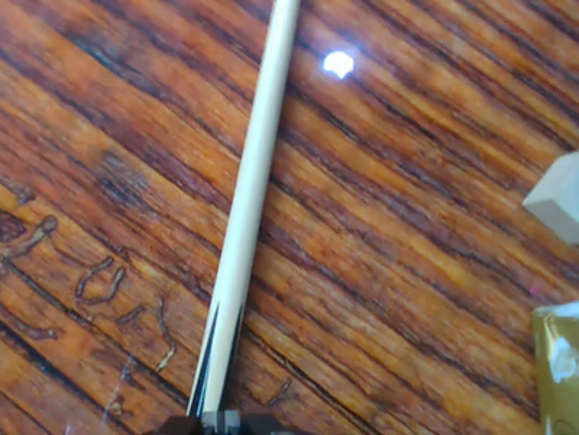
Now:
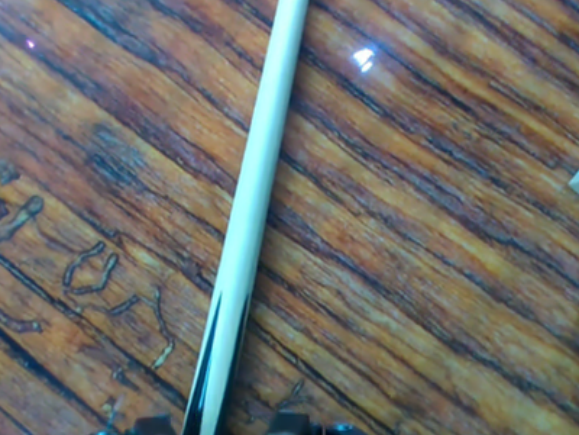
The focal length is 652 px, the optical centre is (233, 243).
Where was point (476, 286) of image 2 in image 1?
[441, 294]
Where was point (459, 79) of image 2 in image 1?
[425, 110]
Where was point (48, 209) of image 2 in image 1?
[61, 227]
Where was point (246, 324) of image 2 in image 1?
[241, 329]
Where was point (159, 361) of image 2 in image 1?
[163, 364]
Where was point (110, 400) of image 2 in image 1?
[119, 399]
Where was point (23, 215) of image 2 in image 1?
[39, 233]
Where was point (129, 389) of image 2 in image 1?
[136, 389]
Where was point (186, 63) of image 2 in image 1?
[184, 96]
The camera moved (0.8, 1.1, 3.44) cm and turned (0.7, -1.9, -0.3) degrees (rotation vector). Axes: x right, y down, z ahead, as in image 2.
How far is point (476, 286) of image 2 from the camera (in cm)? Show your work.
Same point in image 1: (441, 294)
Lens distortion: small
Without the rotation = (441, 294) rotated by (-0.7, 1.9, 0.3) degrees = (465, 304)
Disparity in y = 304 − 286 = 18 px
Pixels from centre = 304 − 243 = 61 px
Depth = (focal length × move down − pixels from centre × move ahead) ÷ disparity = (652 × 1.1 − 61 × 3.44) ÷ 18 = (717.2 − 209.84) ÷ 18 = 507.36 ÷ 18 = 28.2 cm
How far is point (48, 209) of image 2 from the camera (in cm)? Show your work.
Same point in image 1: (61, 227)
Lens distortion: small
Without the rotation = (61, 227) rotated by (-0.7, 1.9, 0.3) degrees = (84, 234)
Disparity in x = 84 − 48 = 36 px
Pixels from centre = 84 − 233 = -149 px
Depth = (focal length × move right − pixels from centre × move ahead) ÷ disparity = (652 × 0.8 − (-149) × 3.44) ÷ 36 = (521.6 − (-512.56)) ÷ 36 = 1034.16 ÷ 36 = 28.7 cm
